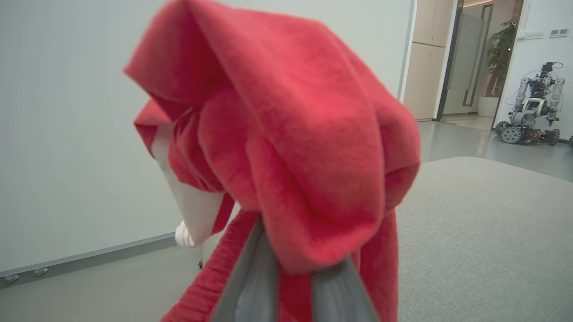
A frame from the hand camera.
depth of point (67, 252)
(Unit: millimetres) I'd say 727 millimetres.
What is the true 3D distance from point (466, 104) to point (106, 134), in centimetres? Roughly 499.2 centimetres.
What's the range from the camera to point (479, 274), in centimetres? It's about 31.9 centimetres away.
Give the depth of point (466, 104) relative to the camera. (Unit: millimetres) Around 3810 millimetres.
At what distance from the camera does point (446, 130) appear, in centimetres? Its depth is about 304.4 centimetres.
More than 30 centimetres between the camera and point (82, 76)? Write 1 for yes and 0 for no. 1
